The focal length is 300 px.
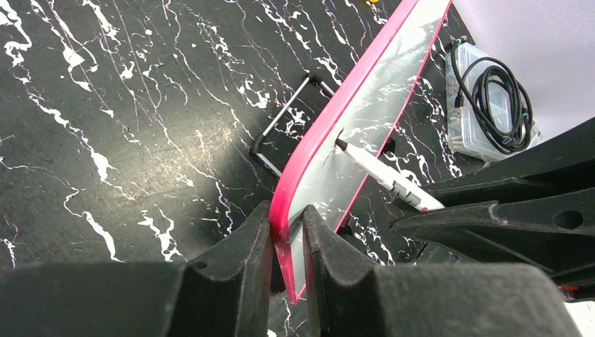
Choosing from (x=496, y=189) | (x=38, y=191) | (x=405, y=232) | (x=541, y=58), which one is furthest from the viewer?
(x=541, y=58)

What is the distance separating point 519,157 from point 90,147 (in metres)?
0.34

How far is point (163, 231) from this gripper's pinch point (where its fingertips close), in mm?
206

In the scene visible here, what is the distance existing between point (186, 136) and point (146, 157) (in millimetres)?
47

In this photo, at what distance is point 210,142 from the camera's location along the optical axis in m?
0.34

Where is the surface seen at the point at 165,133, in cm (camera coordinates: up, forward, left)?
(4.0, 32.3, 13.5)

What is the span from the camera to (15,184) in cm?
25.8

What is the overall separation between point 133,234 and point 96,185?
0.190 feet

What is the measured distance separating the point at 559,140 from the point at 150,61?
0.35 m

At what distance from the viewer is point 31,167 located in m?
0.27

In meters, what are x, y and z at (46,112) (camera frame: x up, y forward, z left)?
(0.054, 0.276, 0.227)

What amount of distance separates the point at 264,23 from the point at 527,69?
1.927 feet

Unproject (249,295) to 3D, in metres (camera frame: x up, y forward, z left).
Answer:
(-0.025, 0.061, 0.009)

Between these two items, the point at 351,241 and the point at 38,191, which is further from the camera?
the point at 351,241

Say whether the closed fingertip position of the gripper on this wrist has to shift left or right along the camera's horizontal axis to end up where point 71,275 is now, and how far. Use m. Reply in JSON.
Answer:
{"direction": "left", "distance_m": 0.022}

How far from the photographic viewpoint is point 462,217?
152 mm

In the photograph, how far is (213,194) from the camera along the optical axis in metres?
0.34

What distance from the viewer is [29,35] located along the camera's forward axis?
28.0 centimetres

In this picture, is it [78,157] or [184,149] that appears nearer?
[78,157]

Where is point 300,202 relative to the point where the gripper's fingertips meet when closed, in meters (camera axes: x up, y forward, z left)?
(0.005, -0.021, -0.006)

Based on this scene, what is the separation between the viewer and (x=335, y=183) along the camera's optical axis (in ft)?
0.59

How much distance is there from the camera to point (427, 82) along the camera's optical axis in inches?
21.54

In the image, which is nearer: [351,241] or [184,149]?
[184,149]

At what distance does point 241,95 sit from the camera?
1.221 ft

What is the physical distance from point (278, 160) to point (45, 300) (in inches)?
13.78

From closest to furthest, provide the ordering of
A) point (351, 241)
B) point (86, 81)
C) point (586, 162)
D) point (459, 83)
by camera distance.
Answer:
point (586, 162)
point (86, 81)
point (351, 241)
point (459, 83)

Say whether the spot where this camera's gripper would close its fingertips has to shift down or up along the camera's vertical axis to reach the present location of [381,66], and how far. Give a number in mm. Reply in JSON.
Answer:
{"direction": "up", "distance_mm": 67}
